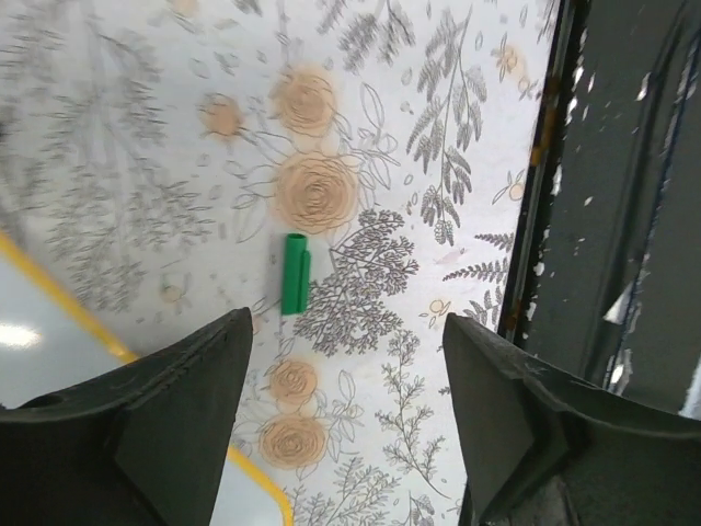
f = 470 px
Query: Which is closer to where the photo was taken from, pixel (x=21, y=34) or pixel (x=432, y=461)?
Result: pixel (x=21, y=34)
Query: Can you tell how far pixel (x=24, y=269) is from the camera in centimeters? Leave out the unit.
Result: 19.7
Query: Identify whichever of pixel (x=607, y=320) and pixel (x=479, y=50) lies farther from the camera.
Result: pixel (x=607, y=320)
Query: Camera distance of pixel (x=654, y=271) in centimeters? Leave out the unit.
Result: 26.7
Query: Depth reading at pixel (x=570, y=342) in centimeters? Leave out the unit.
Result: 27.8
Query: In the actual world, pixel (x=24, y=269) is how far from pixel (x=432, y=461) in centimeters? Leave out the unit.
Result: 24.6
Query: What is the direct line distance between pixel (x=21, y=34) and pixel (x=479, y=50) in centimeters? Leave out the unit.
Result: 19.8
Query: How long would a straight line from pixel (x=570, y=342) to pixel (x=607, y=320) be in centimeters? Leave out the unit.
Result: 2.5
